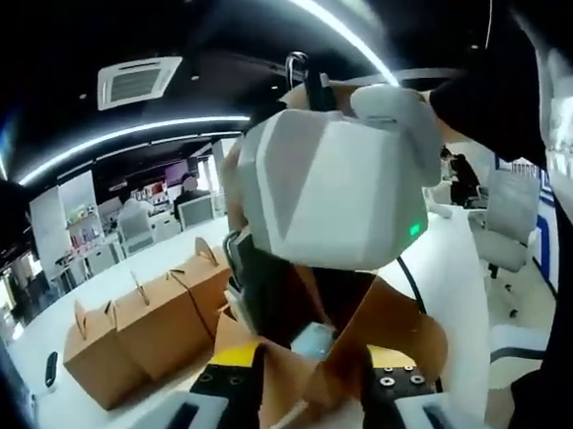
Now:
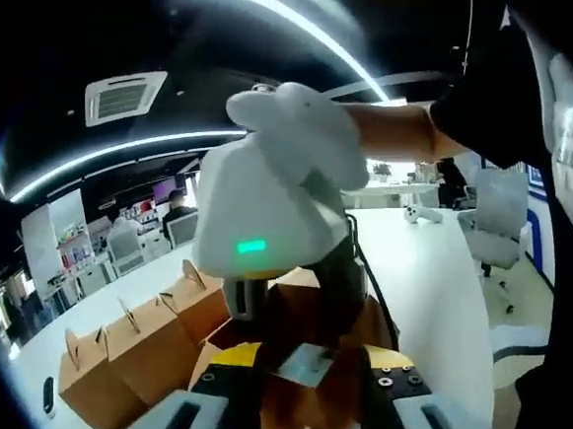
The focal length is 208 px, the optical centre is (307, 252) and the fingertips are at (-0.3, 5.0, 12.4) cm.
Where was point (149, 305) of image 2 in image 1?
[160, 279]
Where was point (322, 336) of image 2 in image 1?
[329, 317]
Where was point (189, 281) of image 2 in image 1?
[201, 258]
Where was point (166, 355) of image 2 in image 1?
[173, 329]
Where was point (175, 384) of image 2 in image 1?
[180, 357]
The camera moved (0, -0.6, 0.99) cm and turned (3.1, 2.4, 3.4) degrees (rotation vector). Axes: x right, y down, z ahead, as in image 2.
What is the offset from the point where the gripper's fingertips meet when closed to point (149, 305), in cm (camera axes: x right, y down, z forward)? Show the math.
Match in image 1: (160, 279)
Lens distortion: too large to triangulate
Estimated depth ≈ 19.4 cm
Right of the camera ≈ -19.4 cm
Down from the camera ≈ 6.4 cm
Offset = (right, down, depth) - fingertips = (-19.4, 6.4, 19.4) - (-0.3, 5.0, 12.4) = (-19.1, 1.4, 7.0) cm
Between the fingers? no
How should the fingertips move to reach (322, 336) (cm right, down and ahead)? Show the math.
Match in image 1: (329, 317)
Lens distortion: too large to triangulate
Estimated depth ≈ 15.4 cm
Right of the camera ≈ 1.2 cm
Down from the camera ≈ 6.6 cm
Offset = (right, down, depth) - fingertips = (1.2, 6.6, 15.4) - (-0.3, 5.0, 12.4) = (1.5, 1.6, 3.0) cm
Between the fingers? no
